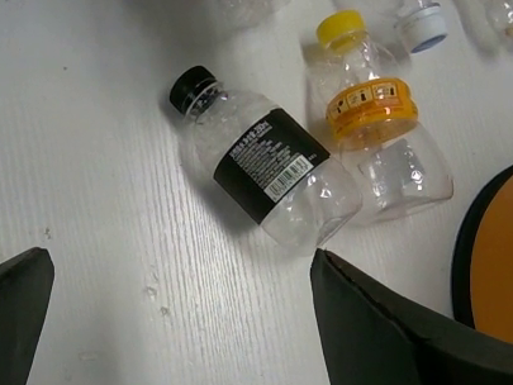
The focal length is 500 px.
If you removed whichever of the black-labelled bottle near (259, 155) or the yellow-capped bottle near (394, 158) is further left in the image, which would remain?

the yellow-capped bottle

If this photo were flipped top to bottom, would the yellow-capped bottle near (394, 158) appear to the right or left of the black-labelled bottle near (259, 155)?

right

